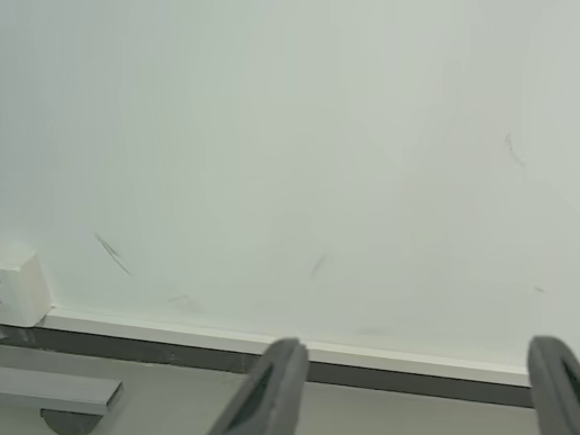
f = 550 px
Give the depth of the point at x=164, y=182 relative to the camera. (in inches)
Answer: The point at x=164, y=182 sits about 27.5 in away.
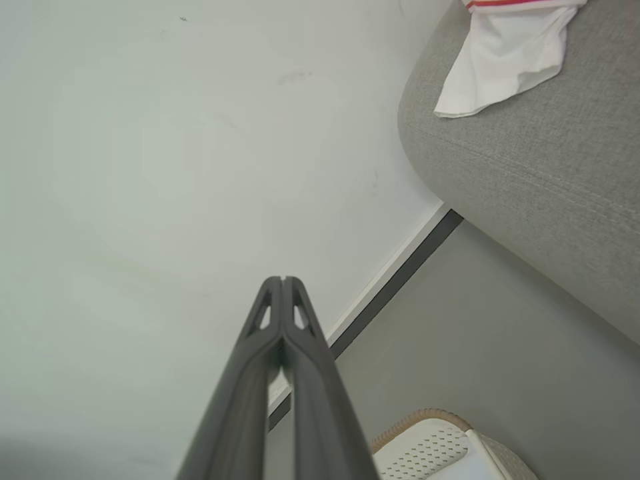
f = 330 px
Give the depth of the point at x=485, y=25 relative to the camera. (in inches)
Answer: The point at x=485, y=25 sits about 10.6 in away.
